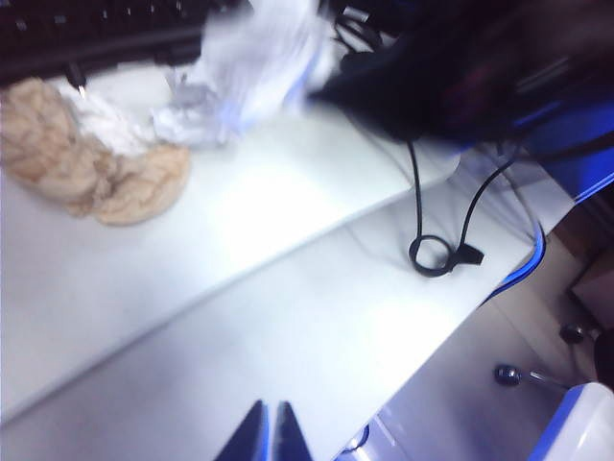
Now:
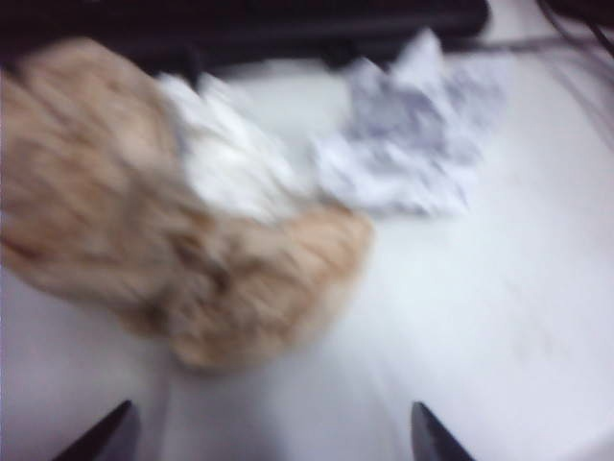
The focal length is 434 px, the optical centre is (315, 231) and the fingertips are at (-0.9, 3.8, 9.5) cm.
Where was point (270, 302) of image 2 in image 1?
[140, 192]
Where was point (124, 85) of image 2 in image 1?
[49, 97]
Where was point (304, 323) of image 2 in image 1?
[159, 201]
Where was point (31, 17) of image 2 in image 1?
out of view
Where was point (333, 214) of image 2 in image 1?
[168, 148]
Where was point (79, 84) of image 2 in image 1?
[32, 101]
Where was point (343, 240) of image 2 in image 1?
[175, 160]
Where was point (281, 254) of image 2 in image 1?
[143, 170]
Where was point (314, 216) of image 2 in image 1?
[157, 150]
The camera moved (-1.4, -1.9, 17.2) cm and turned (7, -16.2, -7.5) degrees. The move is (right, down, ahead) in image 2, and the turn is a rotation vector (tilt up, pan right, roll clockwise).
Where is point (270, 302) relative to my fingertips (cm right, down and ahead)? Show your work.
In image 1: (140, 192)
Lens distortion: small
Corrected for the turn = (140, 192) rotated by (-7, 16.2, 7.5) degrees = (274, 233)
Parallax in y = 233 - 302 = -69 px
Pixels from centre = 233 - 231 = 2 px
Depth = (focal length * move down - pixels from centre * move ahead) / parallax = (434 * (-1.9) - 2 * 17.2) / (-69) = (-824.6 - 34.4) / (-69) = -859 / (-69) = 12.4 cm
Right of the camera = (x - centre x) * depth / focal length = (270 - 315) * 12.4 / 434 = -1.3 cm
Down from the camera = (y - centre y) * depth / focal length = (302 - 231) * 12.4 / 434 = 2.0 cm
Offset = (right, down, depth) - fingertips = (-1.3, 2.0, 12.4) - (-0.9, 3.8, 9.5) = (-0.4, -1.8, 2.9) cm
Between the fingers? no
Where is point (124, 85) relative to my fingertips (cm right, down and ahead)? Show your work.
In image 1: (49, 97)
Lens distortion: small
Corrected for the turn = (49, 97) rotated by (-7, 16.2, 7.5) degrees = (214, 143)
Parallax in x = 214 - 124 = 90 px
Pixels from centre = 214 - 315 = -101 px
Depth = (focal length * move right - pixels from centre * move ahead) / parallax = (434 * (-1.4) - (-101) * 17.2) / 90 = (-607.6 - (-1737.2)) / 90 = 1129.6 / 90 = 12.6 cm
Right of the camera = (x - centre x) * depth / focal length = (124 - 315) * 12.6 / 434 = -5.5 cm
Down from the camera = (y - centre y) * depth / focal length = (85 - 231) * 12.6 / 434 = -4.2 cm
Offset = (right, down, depth) - fingertips = (-5.5, -4.2, 12.6) - (-0.9, 3.8, 9.5) = (-4.6, -8.0, 3.1) cm
Between the fingers? no
